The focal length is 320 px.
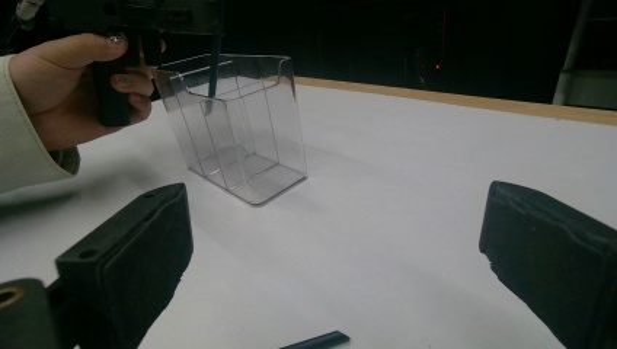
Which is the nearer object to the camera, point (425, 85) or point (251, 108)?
point (251, 108)

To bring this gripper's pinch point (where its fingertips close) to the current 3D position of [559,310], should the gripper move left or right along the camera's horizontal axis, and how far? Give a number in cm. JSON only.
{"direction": "right", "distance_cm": 4.3}

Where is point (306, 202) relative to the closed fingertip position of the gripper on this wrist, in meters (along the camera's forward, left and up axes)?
(0.134, 0.010, -0.016)

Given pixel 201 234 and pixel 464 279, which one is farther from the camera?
pixel 201 234

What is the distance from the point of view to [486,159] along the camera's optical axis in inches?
10.57

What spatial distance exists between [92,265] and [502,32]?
1624 mm

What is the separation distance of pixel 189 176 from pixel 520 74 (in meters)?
1.535

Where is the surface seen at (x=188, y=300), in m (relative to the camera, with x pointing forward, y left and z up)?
(0.177, 0.067, -0.071)

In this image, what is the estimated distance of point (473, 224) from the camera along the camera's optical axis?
202 millimetres

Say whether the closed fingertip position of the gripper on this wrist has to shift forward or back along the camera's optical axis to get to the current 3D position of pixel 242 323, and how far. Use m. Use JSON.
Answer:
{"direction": "forward", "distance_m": 0.048}

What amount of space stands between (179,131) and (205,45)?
85.3 cm

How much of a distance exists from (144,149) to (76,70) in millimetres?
145

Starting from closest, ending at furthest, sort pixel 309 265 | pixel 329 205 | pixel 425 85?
pixel 309 265, pixel 329 205, pixel 425 85

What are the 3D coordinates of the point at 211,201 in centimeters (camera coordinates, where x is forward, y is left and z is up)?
(26.5, 8.1, -2.3)

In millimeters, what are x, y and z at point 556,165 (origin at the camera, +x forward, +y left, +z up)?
(248, -197, 7)

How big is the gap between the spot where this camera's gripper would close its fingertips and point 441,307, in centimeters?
9.1

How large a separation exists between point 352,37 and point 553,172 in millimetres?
1586

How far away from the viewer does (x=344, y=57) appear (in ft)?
5.617

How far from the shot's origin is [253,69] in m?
0.266

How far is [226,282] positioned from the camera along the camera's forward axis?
185 mm

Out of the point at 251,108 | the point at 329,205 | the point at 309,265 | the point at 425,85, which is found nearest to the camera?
the point at 309,265

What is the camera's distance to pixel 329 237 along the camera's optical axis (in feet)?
0.683

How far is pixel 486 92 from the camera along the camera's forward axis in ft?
4.999

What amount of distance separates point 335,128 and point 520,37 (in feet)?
4.400

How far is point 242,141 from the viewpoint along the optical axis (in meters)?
0.221

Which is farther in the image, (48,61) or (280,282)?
(48,61)

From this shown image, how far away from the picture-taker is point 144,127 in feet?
1.527
